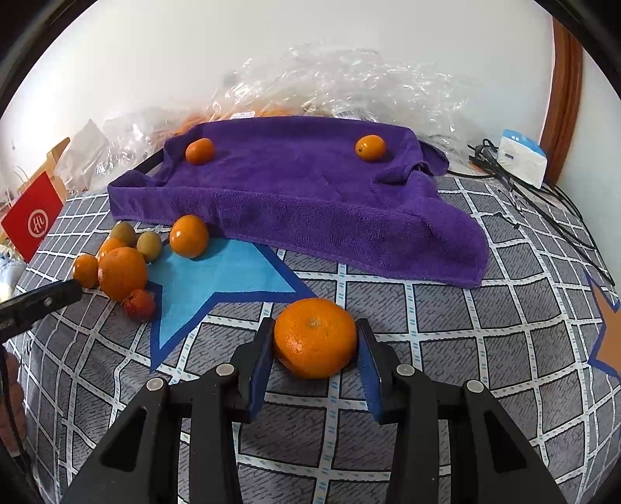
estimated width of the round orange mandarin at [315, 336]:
4 centimetres.
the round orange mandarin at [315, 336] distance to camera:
10 centimetres.
